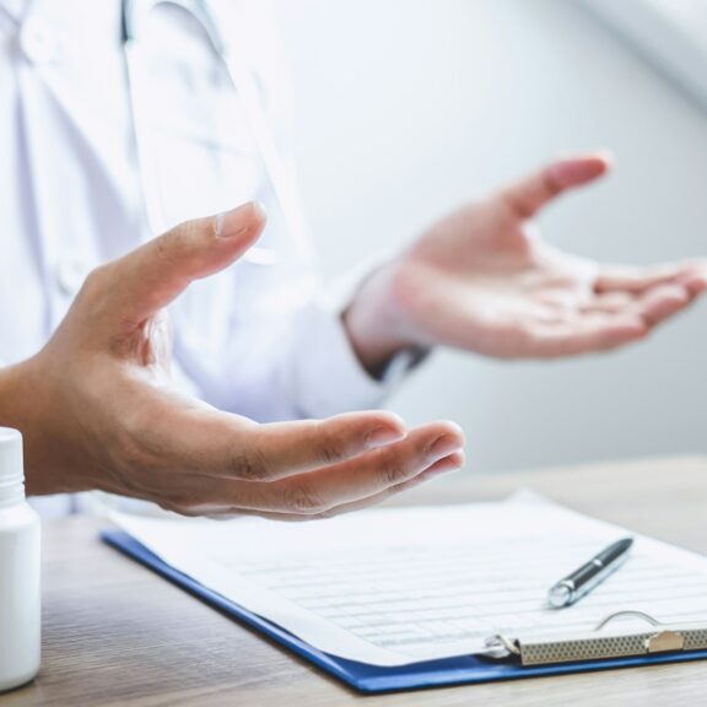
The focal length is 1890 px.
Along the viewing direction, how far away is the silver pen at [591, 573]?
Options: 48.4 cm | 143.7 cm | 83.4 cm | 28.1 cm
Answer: 83.4 cm
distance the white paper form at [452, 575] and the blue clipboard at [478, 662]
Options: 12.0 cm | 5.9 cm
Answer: 12.0 cm
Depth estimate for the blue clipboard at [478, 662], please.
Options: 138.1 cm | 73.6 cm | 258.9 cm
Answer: 73.6 cm
